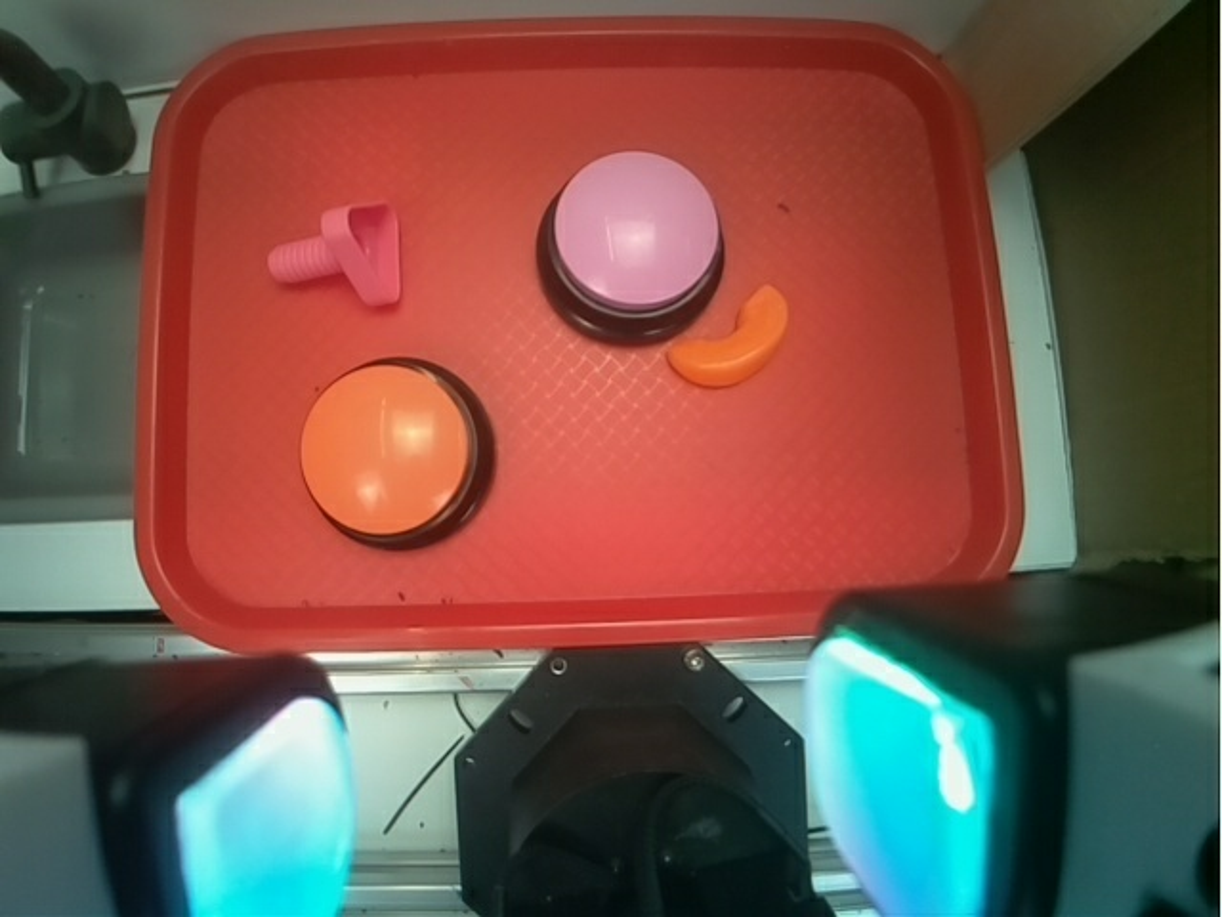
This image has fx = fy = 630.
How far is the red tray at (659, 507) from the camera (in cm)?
30.2
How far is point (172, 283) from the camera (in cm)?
29.7
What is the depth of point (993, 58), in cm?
28.3
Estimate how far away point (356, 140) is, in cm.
30.9
